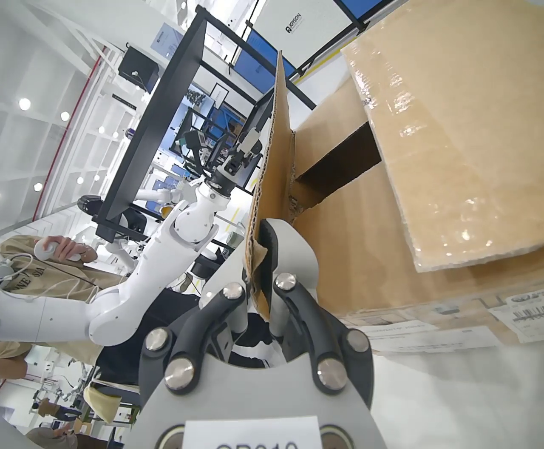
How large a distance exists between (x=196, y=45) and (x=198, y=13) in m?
0.109

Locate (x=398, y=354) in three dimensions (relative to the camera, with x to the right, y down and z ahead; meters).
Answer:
(0.156, 0.145, 0.230)

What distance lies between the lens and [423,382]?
0.651 ft

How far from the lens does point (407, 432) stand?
189 mm

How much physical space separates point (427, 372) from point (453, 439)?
57mm

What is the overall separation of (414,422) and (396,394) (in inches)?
1.10

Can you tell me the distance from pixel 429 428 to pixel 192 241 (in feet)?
1.517

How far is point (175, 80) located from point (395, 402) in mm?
947

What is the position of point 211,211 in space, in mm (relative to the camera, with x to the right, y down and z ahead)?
(-111, -35, 442)

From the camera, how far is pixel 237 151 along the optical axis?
38.9cm

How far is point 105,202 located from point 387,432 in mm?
862

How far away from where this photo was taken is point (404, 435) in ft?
0.622

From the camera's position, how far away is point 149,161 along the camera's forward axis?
2.897ft

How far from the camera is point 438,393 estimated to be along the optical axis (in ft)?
0.604

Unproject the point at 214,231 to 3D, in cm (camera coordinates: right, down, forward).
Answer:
(-11.6, 1.0, 49.0)

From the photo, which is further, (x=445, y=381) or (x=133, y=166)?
(x=133, y=166)

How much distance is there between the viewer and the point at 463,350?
0.614ft

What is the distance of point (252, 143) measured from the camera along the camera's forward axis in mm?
372

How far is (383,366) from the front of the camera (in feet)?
0.773
